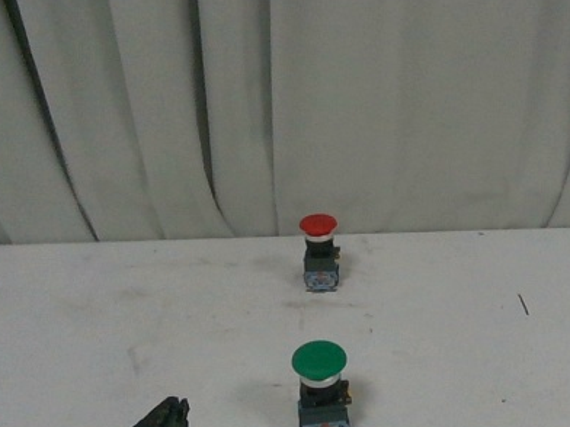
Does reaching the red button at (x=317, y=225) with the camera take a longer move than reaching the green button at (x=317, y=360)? yes
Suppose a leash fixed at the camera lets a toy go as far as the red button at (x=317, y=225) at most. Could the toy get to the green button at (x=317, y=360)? yes
